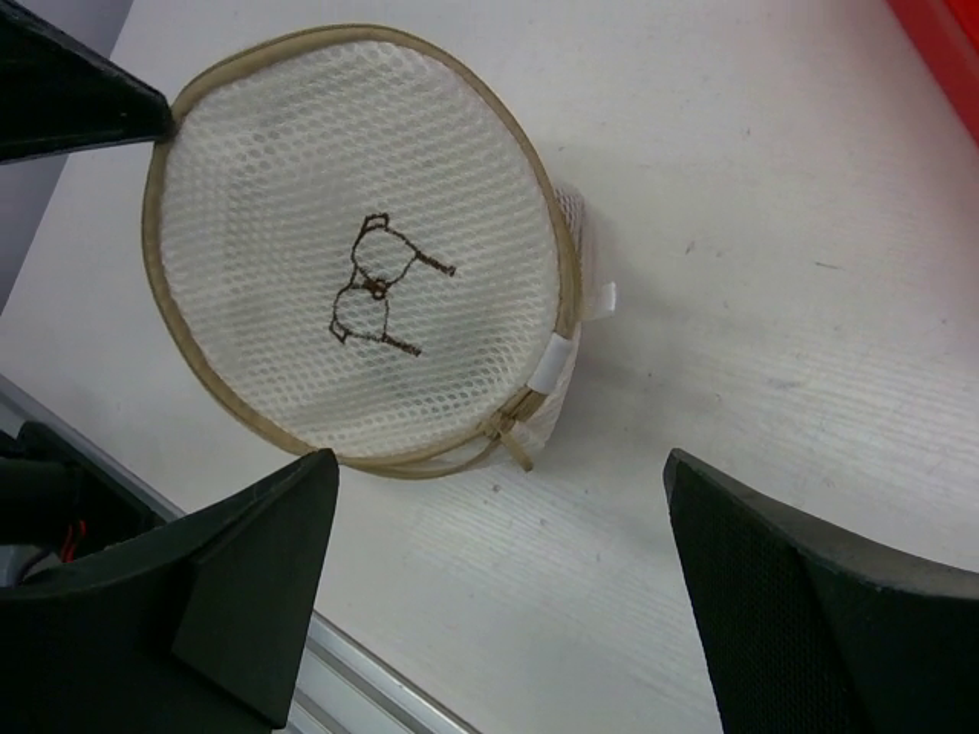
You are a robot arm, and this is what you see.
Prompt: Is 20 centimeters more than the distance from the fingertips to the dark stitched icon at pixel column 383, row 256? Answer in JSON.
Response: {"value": true}

